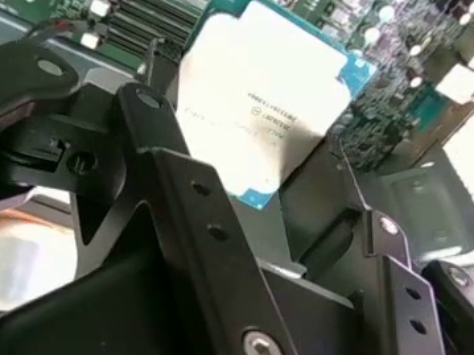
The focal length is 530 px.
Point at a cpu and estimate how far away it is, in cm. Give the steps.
Pixel: (271, 85)
Edges: (191, 41), (317, 143)
Apparent span = √((317 - 191)² + (143 - 41)²) = 162 px
Actual span ≈ 4.5 cm
Distance from the camera = focal length × actual span / apparent span = 530 × 4.5 / 162 = 14.7 cm
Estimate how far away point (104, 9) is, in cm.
29.5
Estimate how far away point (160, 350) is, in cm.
6.1
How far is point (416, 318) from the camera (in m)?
0.083
